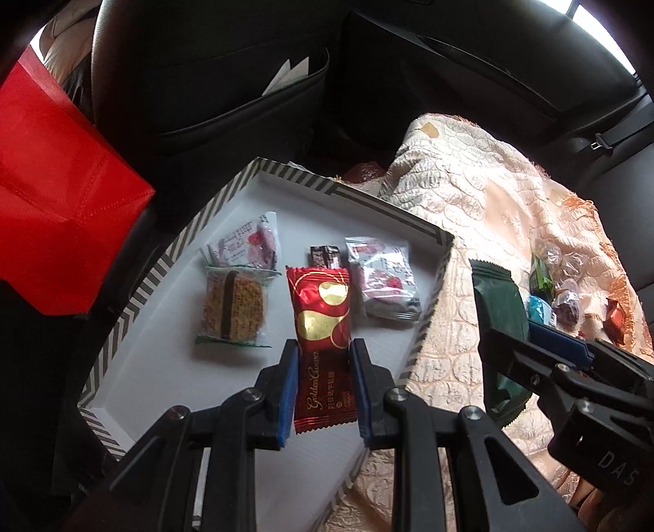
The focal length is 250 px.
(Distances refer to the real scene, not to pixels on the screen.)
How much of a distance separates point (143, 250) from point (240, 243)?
0.408 ft

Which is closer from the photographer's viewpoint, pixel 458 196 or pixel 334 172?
pixel 458 196

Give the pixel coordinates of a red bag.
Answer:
[53, 197]

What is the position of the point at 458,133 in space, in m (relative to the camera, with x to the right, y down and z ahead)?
(0.286, -0.311, 0.404)

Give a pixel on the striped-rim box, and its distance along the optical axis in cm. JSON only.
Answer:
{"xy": [360, 197], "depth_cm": 23.1}

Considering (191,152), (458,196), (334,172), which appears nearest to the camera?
(191,152)

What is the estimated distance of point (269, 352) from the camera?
7.63 inches

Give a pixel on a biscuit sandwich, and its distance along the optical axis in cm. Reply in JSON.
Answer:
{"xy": [233, 305], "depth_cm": 18.1}

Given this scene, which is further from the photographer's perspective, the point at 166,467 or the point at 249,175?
the point at 249,175

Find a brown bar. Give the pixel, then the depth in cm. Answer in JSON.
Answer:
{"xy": [325, 256], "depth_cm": 22.9}

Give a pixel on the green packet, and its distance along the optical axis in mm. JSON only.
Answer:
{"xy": [497, 299], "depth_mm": 109}

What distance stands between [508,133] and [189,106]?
0.700 m

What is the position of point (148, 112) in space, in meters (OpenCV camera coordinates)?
(-0.156, -0.150, 0.145)

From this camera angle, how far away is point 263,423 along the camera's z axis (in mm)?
69

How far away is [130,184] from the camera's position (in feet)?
0.551

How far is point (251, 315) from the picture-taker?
18.2 centimetres

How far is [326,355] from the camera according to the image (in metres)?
0.115

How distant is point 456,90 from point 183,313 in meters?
0.704

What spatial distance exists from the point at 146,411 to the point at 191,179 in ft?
0.781

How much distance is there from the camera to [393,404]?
0.073 metres

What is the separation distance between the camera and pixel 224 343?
18.3 centimetres

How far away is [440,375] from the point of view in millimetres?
179
